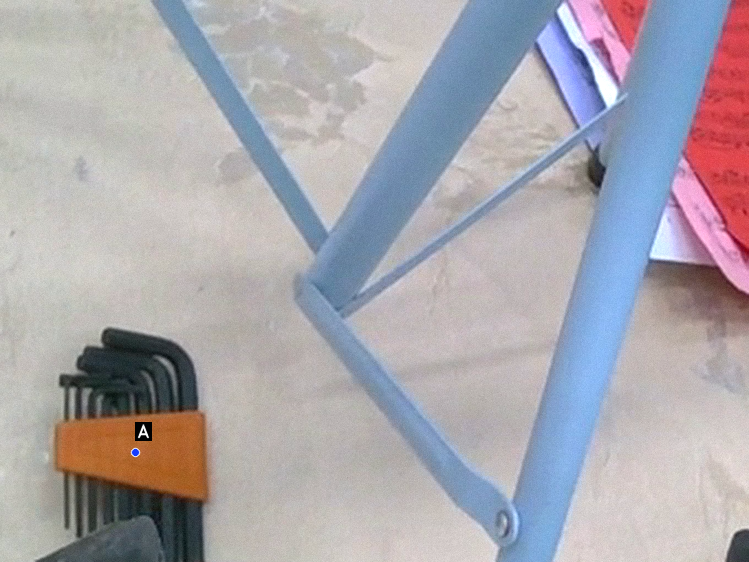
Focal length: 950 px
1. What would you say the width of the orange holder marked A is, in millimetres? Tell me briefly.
Just about 24 millimetres.
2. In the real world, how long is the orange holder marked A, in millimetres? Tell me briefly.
around 47 millimetres
